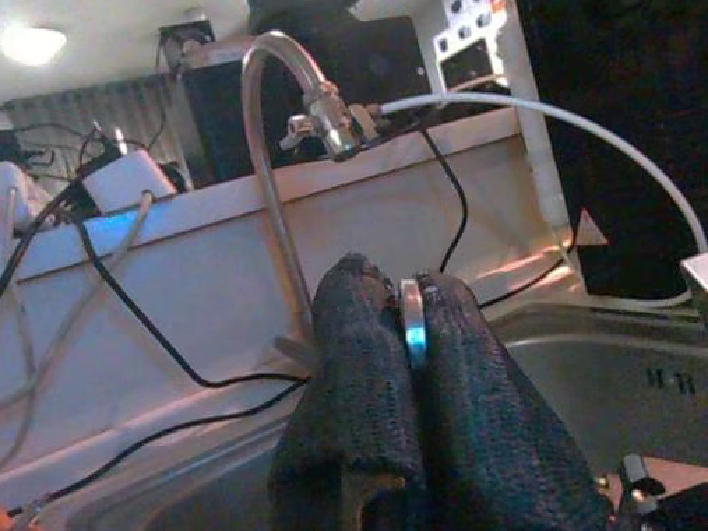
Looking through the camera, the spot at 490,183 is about 70.7 cm away.
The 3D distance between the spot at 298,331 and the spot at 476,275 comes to 25.6 cm.
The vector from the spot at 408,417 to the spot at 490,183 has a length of 67.3 cm.
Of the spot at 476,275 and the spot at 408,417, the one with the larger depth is the spot at 476,275.
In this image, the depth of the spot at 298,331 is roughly 57.4 cm.
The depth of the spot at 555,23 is 52.1 cm.
